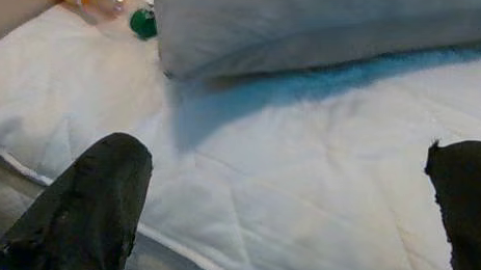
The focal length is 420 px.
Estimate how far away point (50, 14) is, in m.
0.522
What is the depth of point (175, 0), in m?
0.331
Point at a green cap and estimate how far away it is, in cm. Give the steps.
Location: (142, 21)
Edge pixels: (143, 8), (143, 38)
Span in pixels = 38 - 8 = 30 px
Actual span ≈ 3.3 cm
Depth = focal length * actual span / span in pixels = 420 * 3.3 / 30 = 46.2 cm
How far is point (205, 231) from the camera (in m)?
0.332
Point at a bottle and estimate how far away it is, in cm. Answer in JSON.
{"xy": [108, 2], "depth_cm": 50.4}
